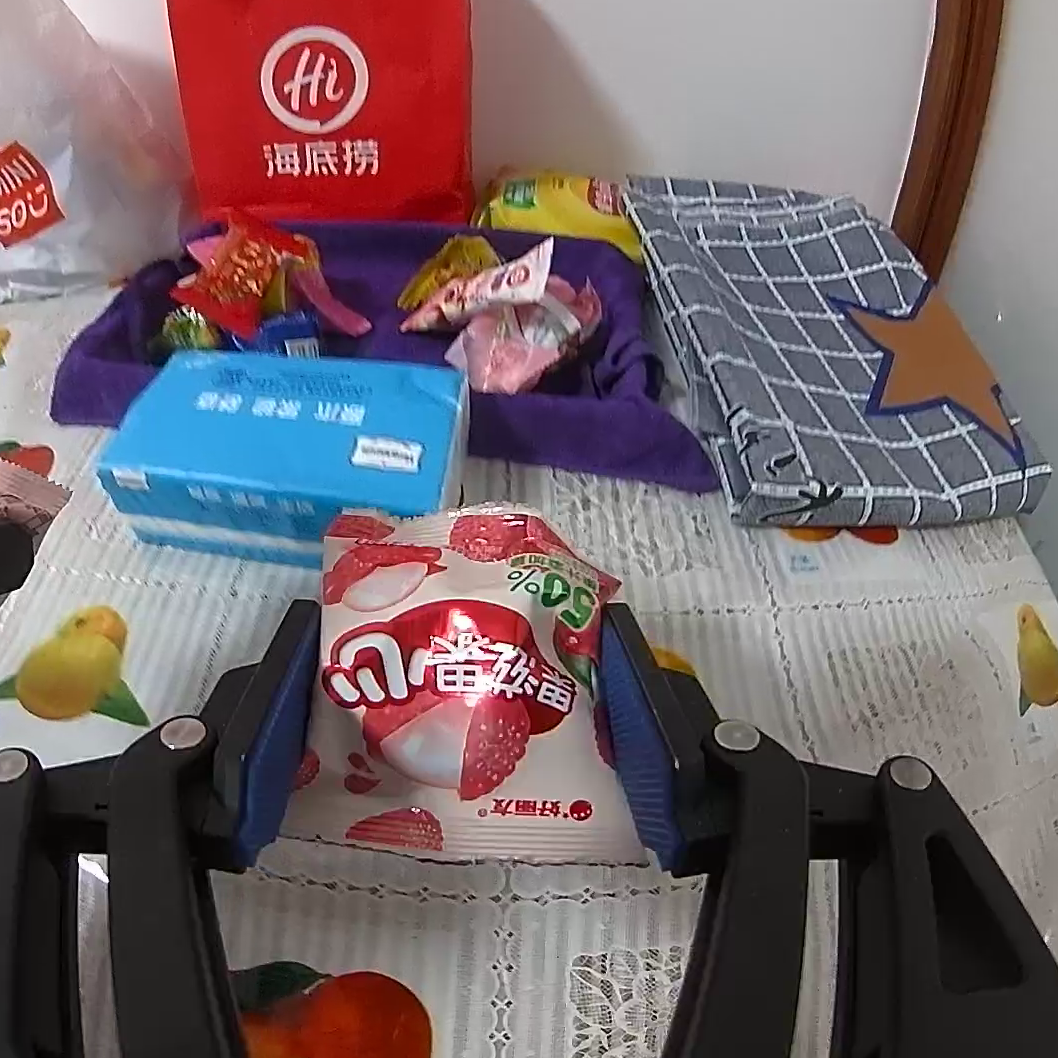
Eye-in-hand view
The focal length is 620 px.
- Not the length, the width: how wide is the blue tissue pack?
- 4 inches
- Depth-wise, the star or the grey checked cloth: which comes first?
- the star
- How much distance lies between the blue tissue pack @ 238,453 and the red-and-white lychee packet @ 449,715, point to point?
- 7 inches
- How far does the camera sit from the purple towel @ 594,417?
- 12 inches
